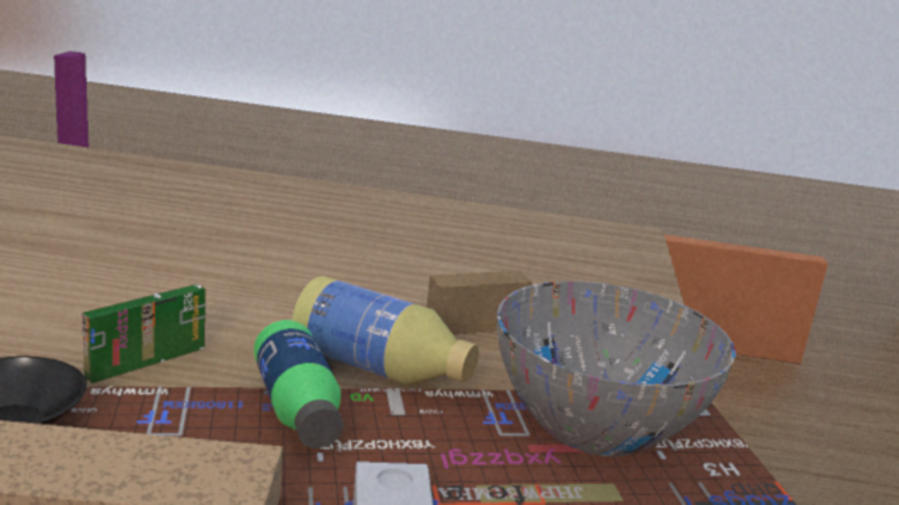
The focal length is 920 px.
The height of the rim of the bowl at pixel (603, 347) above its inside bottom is 7.7 centimetres.
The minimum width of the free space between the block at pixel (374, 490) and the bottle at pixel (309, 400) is 4.8 centimetres.
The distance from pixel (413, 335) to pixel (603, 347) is 16.3 centimetres.
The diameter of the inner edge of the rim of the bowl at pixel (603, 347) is 16.7 centimetres.
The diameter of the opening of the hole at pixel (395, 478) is 2.2 centimetres.
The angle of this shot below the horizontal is 21 degrees.
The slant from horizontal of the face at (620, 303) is 79 degrees.
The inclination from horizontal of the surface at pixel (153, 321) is 90 degrees.
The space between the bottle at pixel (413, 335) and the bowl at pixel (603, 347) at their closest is 2.1 centimetres.
